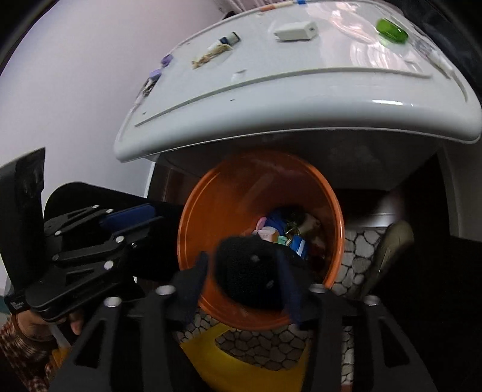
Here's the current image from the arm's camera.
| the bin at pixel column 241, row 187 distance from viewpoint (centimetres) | 34.6 |
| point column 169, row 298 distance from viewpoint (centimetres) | 7.1 |
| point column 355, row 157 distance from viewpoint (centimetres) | 23.7 |
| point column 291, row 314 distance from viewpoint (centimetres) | 7.0 |
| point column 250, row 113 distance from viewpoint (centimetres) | 16.9 |
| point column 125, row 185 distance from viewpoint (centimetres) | 59.0 |
